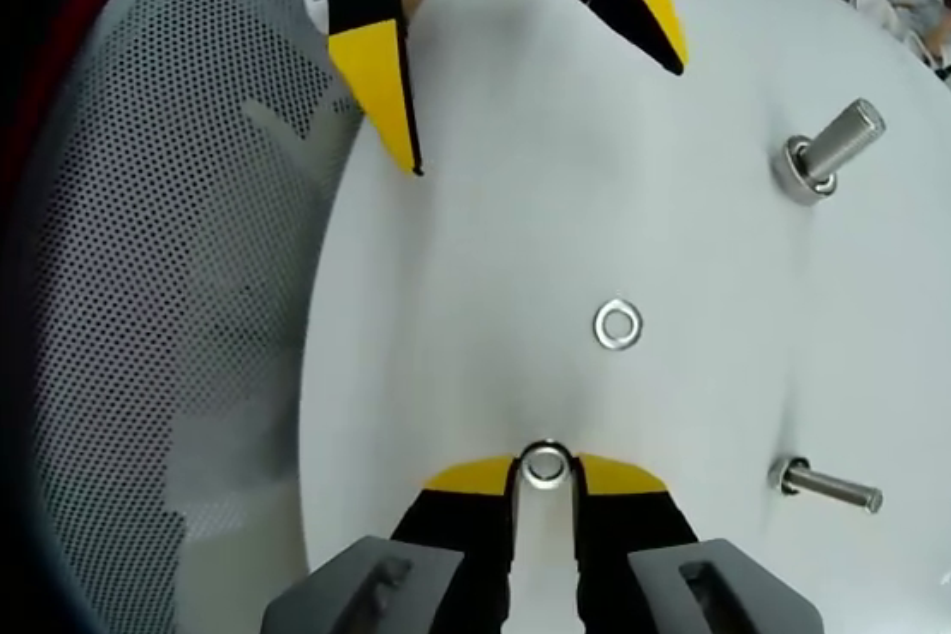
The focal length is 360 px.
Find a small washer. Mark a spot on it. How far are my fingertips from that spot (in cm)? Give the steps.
Where the fingertips would meet: at (541, 464), depth ≈ 12.5 cm
Small washer: at (617, 307), depth ≈ 13.8 cm
Forward = object depth - fingertip depth = 13.8 - 12.5 = 1.3 cm
Right of the fingertips ≈ 2.9 cm
Down from the fingertips ≈ -5.8 cm
Straight-line distance = √(forward² + right² + down²) = √(1.3² + 2.9² + (-5.8)²) = 6.6 cm
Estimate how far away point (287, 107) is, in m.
0.149
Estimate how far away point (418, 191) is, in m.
0.149
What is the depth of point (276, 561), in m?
0.199
